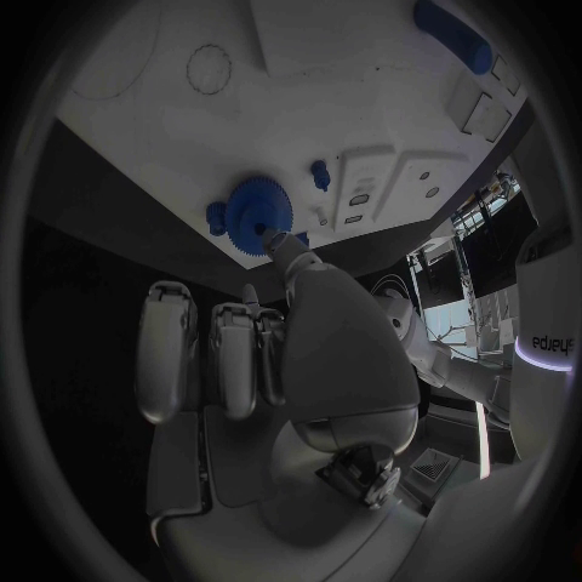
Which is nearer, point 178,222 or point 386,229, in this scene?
point 178,222

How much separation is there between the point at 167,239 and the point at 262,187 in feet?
0.43

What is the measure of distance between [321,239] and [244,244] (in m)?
0.15

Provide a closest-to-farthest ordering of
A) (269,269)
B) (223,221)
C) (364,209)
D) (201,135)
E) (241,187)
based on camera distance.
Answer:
(201,135) → (241,187) → (223,221) → (364,209) → (269,269)

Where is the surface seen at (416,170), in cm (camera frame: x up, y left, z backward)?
(10.2, -13.8, -12.4)

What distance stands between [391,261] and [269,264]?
45.0 cm

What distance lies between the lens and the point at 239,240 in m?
0.15

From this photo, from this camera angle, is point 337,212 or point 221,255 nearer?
point 337,212

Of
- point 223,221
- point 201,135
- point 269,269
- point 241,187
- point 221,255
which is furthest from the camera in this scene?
point 269,269

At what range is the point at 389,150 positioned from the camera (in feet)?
0.35

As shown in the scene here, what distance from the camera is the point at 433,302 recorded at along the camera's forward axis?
1.17 metres

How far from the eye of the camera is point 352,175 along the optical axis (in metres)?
0.13

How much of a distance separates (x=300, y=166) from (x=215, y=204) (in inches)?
3.19

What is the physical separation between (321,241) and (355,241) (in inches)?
3.34

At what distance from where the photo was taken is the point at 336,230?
22.2 centimetres

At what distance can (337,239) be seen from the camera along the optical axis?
270 millimetres

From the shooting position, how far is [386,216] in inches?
8.40

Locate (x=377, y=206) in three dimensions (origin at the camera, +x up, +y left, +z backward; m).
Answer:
(0.090, -0.123, -0.190)

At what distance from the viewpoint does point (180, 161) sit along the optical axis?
0.289ft

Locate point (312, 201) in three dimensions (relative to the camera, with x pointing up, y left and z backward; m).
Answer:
(0.078, -0.028, -0.169)

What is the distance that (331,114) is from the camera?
0.275ft

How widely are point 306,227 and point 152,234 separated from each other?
0.635 feet

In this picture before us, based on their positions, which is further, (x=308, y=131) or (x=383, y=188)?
(x=383, y=188)
